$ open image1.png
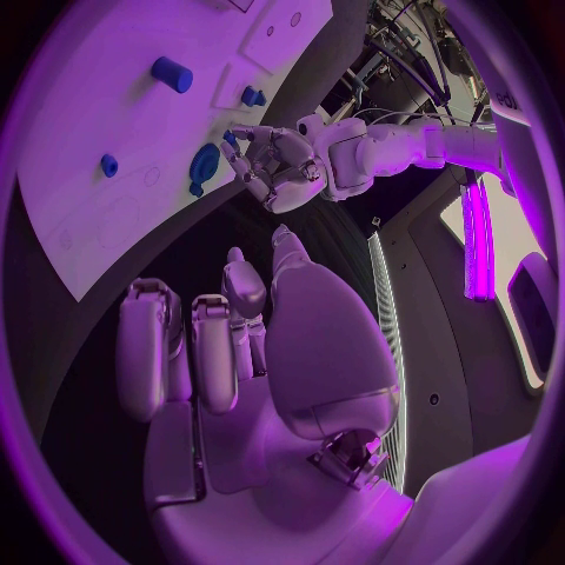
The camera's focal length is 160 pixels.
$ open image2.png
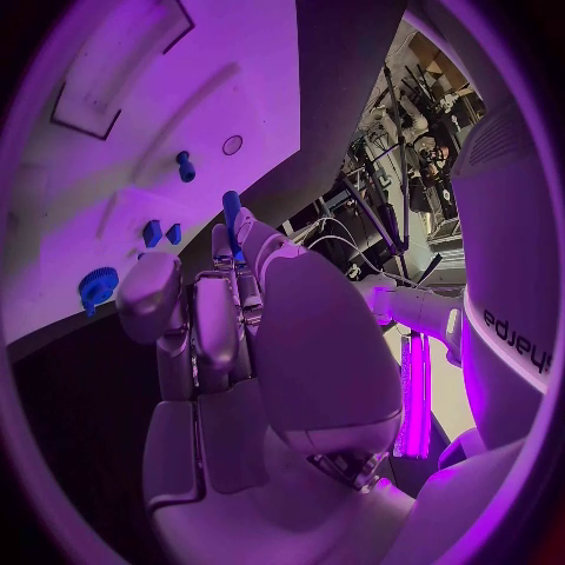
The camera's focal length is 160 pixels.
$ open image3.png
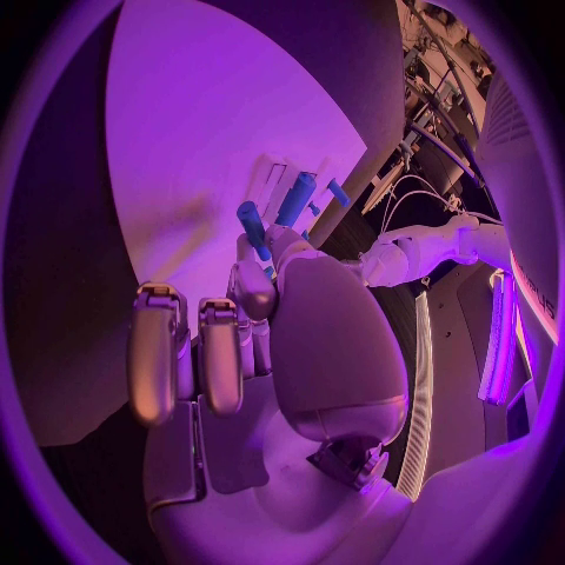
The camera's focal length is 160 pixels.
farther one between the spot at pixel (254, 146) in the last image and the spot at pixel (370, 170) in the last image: The spot at pixel (370, 170) in the last image.
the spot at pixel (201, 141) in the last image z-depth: 8 centimetres.
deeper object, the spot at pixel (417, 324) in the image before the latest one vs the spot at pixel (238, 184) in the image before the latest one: The spot at pixel (417, 324) in the image before the latest one.
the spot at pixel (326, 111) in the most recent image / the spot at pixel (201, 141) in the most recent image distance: 13 centimetres.
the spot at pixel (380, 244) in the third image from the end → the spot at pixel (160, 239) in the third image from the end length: 300 centimetres.
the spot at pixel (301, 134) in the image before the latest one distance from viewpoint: 19 centimetres.
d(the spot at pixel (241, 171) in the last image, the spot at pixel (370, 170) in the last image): 50 centimetres.
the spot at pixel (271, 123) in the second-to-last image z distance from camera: 14 centimetres.
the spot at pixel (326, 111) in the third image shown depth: 12 centimetres.
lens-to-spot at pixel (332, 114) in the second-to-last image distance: 18 centimetres.
